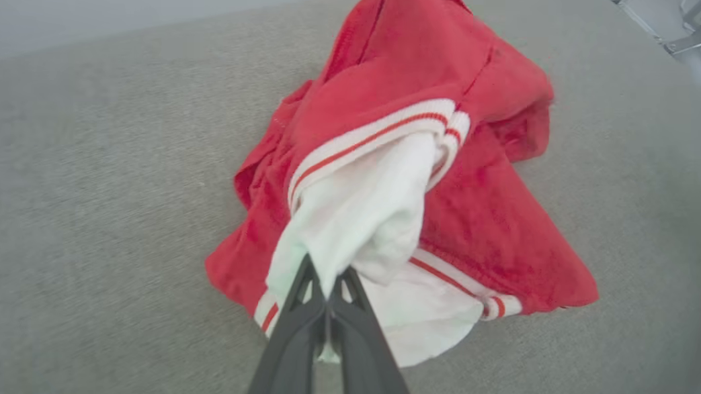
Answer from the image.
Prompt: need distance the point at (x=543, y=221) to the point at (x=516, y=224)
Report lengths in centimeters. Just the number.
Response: 1.5

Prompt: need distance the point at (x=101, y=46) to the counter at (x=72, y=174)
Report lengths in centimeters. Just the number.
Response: 13.6

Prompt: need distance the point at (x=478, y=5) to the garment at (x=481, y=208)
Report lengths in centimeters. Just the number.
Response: 31.8

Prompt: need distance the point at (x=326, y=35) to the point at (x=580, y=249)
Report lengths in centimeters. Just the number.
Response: 28.8

